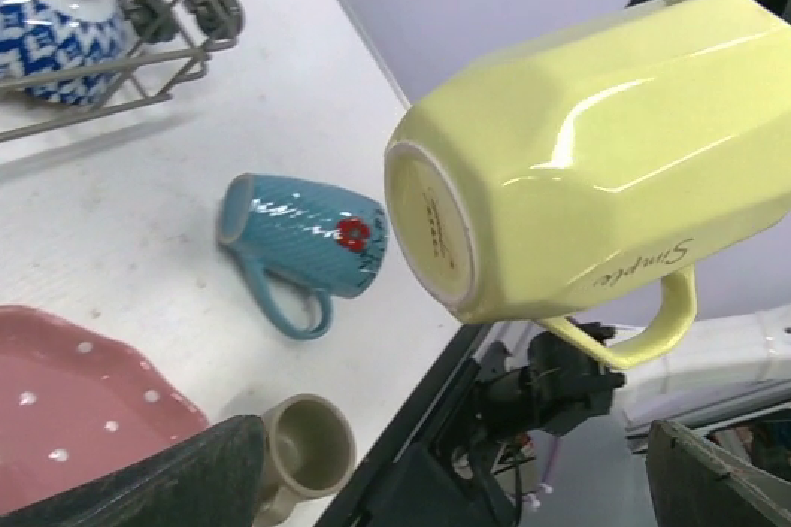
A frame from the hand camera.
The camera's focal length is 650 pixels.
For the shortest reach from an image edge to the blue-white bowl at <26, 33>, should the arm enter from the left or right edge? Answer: left
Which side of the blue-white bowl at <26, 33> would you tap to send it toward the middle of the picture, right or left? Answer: left
